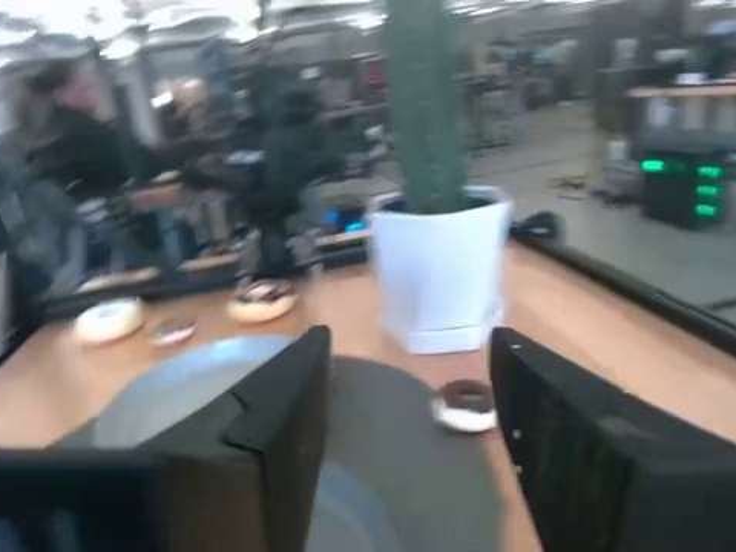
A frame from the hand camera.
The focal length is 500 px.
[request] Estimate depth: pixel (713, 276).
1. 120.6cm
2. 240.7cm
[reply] 2
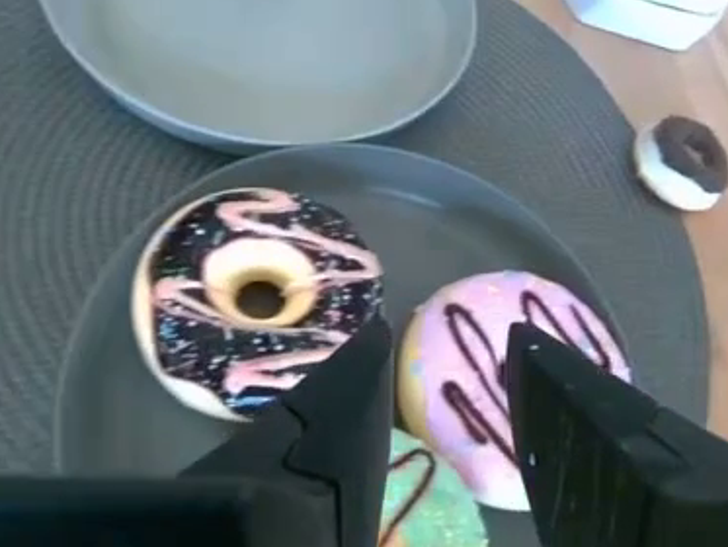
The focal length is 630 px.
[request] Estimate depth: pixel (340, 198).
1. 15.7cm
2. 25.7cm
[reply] 2
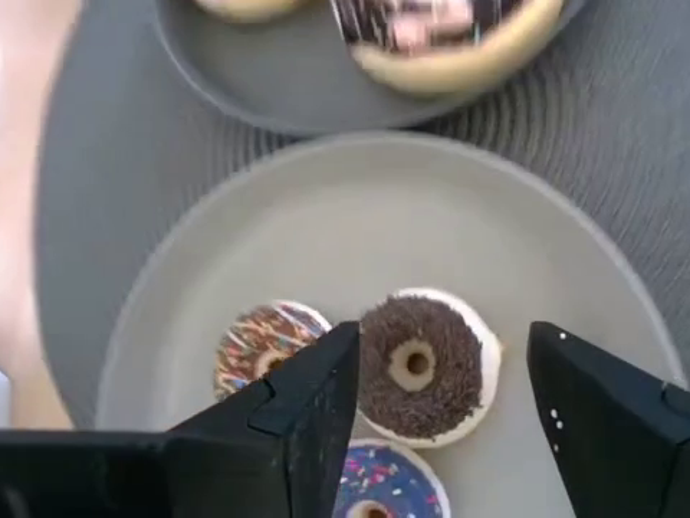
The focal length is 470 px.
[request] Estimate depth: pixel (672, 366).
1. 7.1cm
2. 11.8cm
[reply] 2
